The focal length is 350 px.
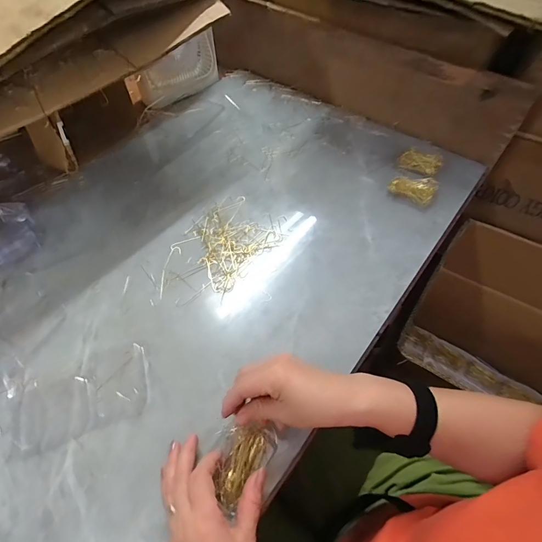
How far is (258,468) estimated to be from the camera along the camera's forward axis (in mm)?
350

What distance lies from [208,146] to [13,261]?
15.08 inches

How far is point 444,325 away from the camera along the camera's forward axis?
936 millimetres

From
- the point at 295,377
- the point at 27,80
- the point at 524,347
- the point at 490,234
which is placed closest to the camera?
the point at 295,377

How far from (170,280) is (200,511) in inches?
11.47

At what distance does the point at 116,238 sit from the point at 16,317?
0.17 m

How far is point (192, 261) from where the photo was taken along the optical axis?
0.52m

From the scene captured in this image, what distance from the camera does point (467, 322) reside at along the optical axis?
0.88 metres

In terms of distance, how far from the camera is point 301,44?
0.74m

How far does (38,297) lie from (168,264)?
0.602 ft

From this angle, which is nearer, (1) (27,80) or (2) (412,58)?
(1) (27,80)

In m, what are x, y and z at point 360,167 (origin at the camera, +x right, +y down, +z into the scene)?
(0.169, -0.196, 0.665)

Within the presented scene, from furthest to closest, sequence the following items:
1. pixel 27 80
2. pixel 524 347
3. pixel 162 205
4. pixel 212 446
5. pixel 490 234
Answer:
pixel 524 347 > pixel 490 234 > pixel 162 205 > pixel 27 80 > pixel 212 446

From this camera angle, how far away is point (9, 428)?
39.5cm

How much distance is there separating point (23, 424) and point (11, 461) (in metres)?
0.04

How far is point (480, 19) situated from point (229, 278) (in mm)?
502

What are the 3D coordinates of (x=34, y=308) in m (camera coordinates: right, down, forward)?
(-0.326, 0.051, 0.484)

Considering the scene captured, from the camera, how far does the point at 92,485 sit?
36.4 cm

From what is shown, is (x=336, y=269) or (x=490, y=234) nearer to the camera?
(x=336, y=269)

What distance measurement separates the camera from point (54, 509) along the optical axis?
353 mm

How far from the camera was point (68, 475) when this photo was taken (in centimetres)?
36.9

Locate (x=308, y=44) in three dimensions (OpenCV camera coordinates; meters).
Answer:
(0.077, -0.471, 0.730)
